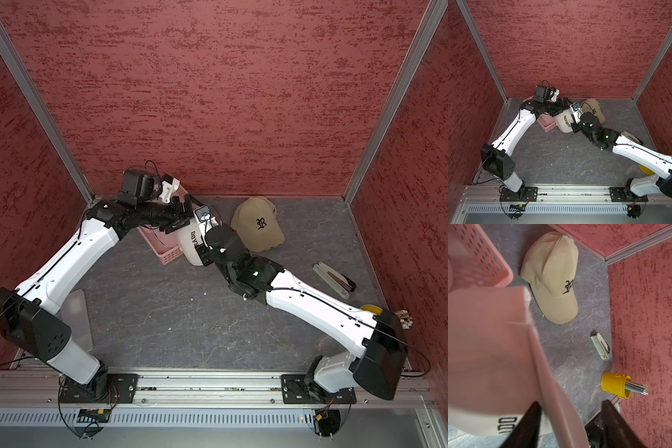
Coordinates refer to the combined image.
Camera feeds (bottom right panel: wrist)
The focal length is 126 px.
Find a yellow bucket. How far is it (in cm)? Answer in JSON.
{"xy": [612, 383], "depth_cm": 59.3}
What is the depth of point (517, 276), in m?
0.34
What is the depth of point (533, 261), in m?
0.32
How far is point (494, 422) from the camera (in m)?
0.10
